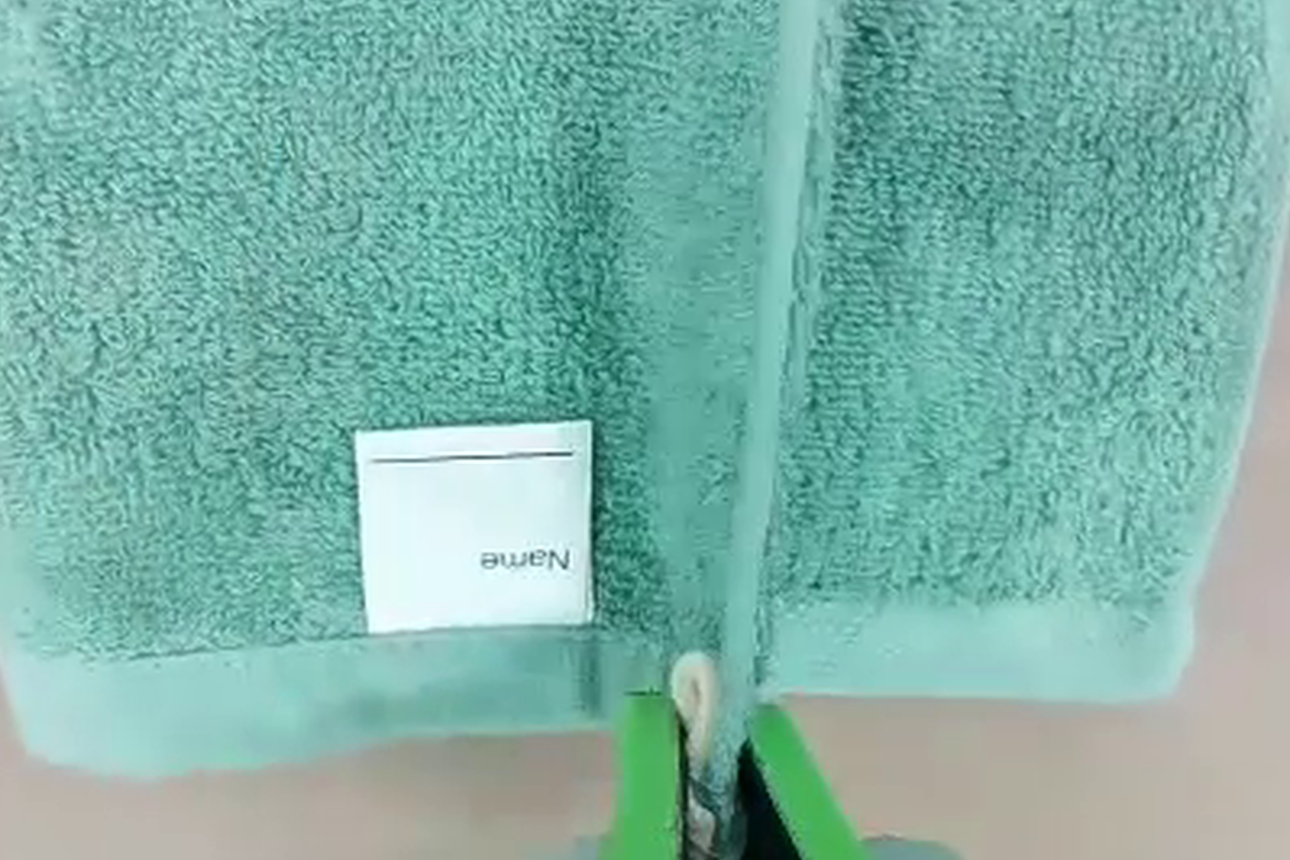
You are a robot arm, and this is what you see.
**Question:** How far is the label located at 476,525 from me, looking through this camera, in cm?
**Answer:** 16.1 centimeters.

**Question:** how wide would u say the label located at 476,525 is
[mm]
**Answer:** 32 millimeters.

